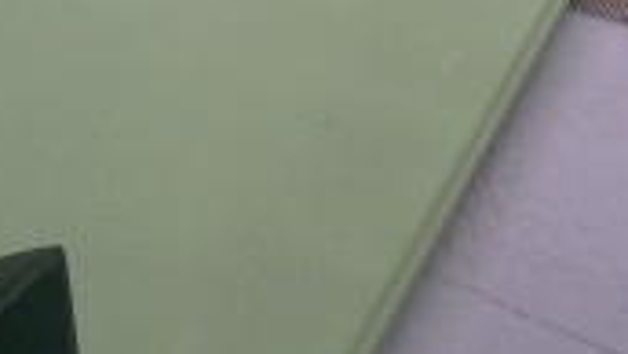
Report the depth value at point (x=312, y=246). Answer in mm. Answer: Approx. 201 millimeters
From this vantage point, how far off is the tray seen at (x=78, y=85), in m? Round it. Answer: Approx. 0.25 meters
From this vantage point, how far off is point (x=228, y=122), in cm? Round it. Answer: Approx. 23 centimeters
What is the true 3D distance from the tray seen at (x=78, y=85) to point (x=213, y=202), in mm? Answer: Approx. 64 millimeters
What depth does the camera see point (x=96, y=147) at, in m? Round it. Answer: Approx. 0.23 meters
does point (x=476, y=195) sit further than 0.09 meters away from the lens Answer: Yes
